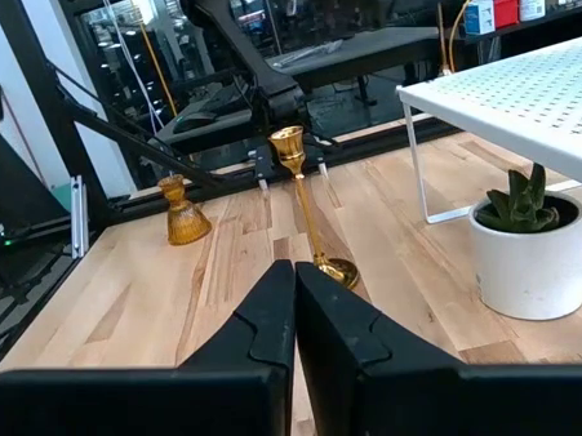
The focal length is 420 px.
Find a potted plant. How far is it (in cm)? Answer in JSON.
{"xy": [528, 223], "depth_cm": 29.3}
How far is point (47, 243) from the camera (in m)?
0.80
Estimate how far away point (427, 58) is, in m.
1.07
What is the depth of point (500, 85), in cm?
34.3
